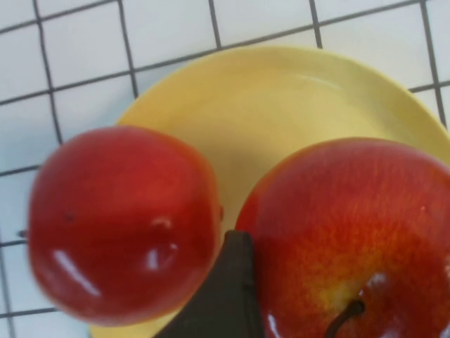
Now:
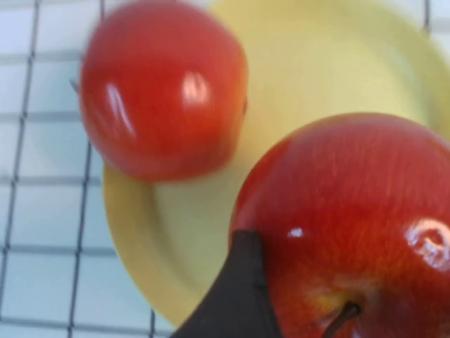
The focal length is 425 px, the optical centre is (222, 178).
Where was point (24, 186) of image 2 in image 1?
[22, 315]
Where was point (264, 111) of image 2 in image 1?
hidden
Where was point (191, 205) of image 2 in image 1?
hidden
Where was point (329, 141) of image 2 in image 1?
moved
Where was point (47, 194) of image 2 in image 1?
[49, 320]
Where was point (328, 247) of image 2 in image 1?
moved
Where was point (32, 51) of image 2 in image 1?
out of view
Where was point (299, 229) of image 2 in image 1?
moved
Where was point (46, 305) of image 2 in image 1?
out of view
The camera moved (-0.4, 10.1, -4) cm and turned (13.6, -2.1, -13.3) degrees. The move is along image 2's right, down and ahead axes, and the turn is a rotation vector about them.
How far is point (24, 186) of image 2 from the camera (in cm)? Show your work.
In image 1: (22, 315)
Lens distortion: small
Without the rotation = (22, 315) rotated by (-13.6, 2.1, 13.3) degrees = (-18, 378)
Parallax in y = 378 - 186 = 192 px
Pixels from centre = 378 - 178 = 200 px
Depth = (focal length * move down - pixels from centre * move ahead) / parallax = (425 * 10.1 - 200 * (-4)) / 192 = (4292.5 - (-800)) / 192 = 5092.5 / 192 = 26.5 cm
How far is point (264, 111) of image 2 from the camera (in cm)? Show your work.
In image 1: hidden, so can't triangulate
Depth: about 24.0 cm
